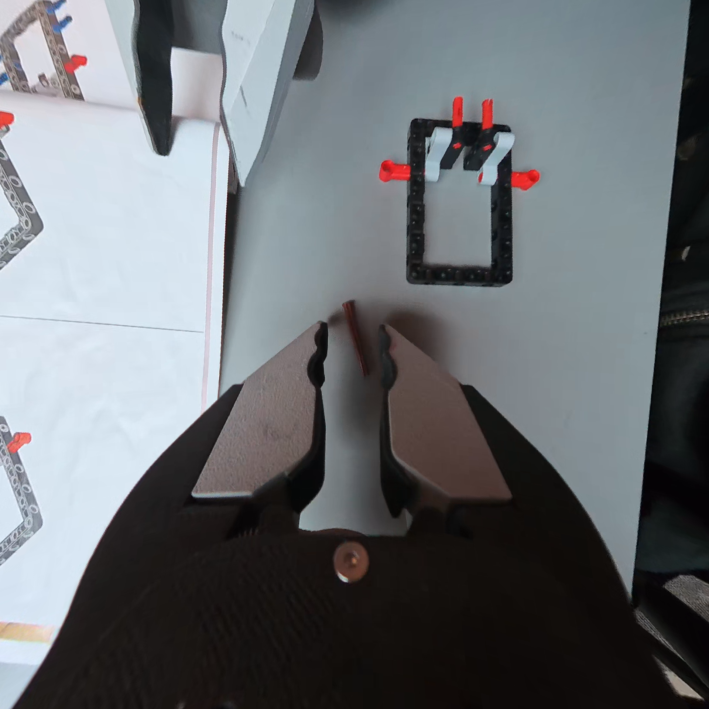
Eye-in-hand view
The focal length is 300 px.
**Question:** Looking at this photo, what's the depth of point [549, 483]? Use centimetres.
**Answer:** 6.6

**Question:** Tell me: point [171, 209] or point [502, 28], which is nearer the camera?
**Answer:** point [171, 209]

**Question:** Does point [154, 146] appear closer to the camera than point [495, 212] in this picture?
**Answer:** yes

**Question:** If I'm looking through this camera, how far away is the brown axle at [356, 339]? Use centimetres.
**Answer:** 15.5

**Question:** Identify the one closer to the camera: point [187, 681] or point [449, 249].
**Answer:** point [187, 681]

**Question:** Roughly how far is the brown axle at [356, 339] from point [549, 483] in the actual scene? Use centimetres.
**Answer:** 10.5

